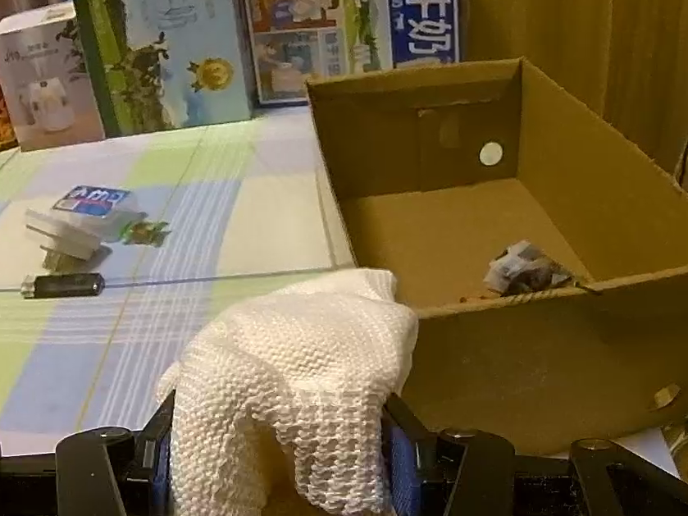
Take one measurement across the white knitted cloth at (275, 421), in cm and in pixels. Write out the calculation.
Physical size ≈ 3.7 cm
Edges: (173, 421), (380, 421)
Apparent size = 380 - 173 = 207 px
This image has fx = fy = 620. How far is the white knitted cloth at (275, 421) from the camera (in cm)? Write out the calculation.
Distance from the camera = focal length * physical size / apparent size = 620 * 3.7 / 207 = 11.1 cm
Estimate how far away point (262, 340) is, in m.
0.119
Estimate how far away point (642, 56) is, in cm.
83.1
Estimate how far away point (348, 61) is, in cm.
76.7
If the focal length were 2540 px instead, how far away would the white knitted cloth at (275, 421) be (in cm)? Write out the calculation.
Distance from the camera = focal length * physical size / apparent size = 2540 * 3.7 / 207 = 45.4 cm
